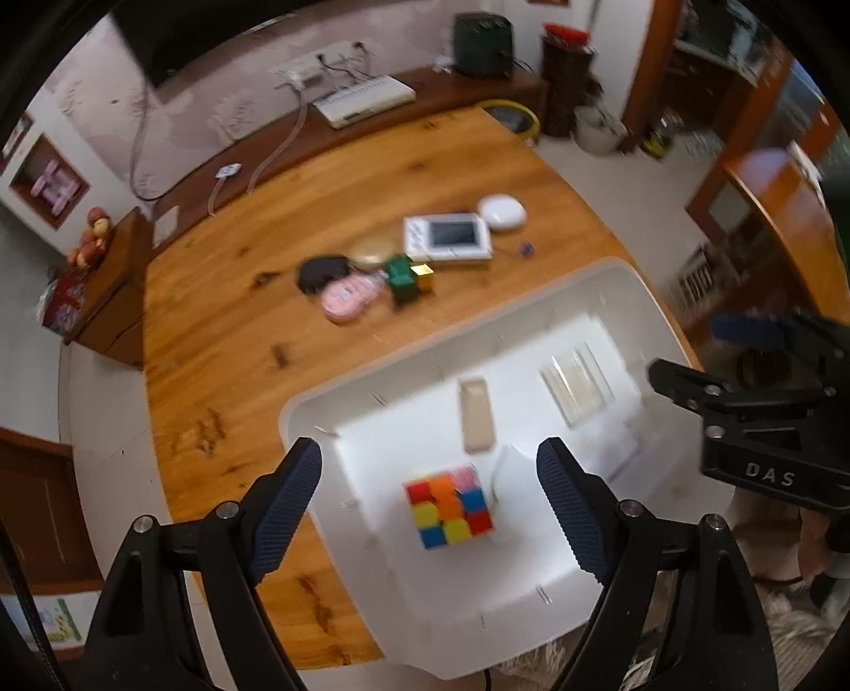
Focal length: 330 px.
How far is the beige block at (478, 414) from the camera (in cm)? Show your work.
Actual span ~ 2.5 cm
Edges: (460, 417), (492, 413)
Span in pixels = sqrt((492 - 460)**2 + (417 - 413)**2) = 32 px
Distance from the camera = focal length * actual span / span in pixels = 330 * 2.5 / 32 = 25.8 cm
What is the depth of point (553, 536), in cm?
24.3
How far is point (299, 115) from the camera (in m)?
0.954
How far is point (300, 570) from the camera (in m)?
0.250
